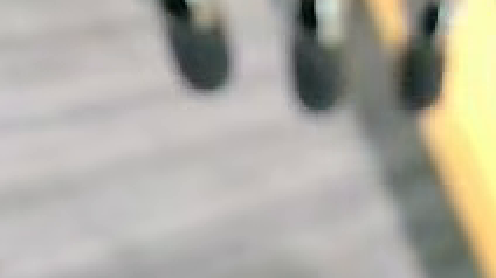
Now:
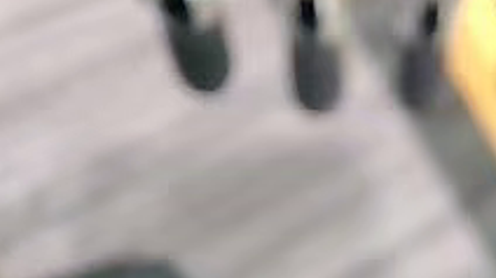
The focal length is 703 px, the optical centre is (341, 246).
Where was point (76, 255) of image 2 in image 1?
out of view
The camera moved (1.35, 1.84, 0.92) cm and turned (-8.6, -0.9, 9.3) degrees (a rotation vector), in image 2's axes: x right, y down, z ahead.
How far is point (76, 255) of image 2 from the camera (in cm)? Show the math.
In image 1: out of view, so can't triangulate
Depth ≈ 51.6 cm
